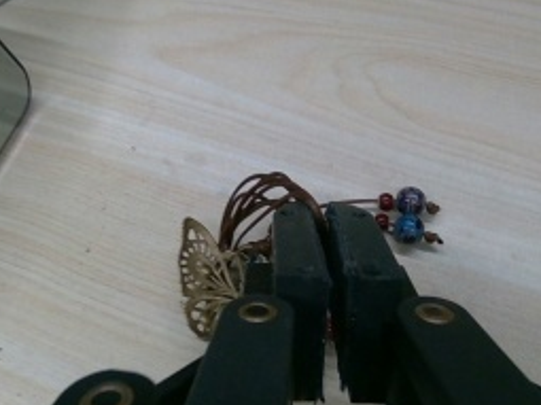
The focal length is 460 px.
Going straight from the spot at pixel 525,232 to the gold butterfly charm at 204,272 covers 107 mm.
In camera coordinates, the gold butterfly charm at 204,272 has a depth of 146 mm.
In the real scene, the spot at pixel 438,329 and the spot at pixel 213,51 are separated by 162 mm, point to point.
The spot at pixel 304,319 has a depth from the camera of 75 mm.
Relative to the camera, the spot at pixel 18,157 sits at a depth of 187 mm.
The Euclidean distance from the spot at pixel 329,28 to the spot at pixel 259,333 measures 161 mm.
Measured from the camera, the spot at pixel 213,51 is 196 mm away.
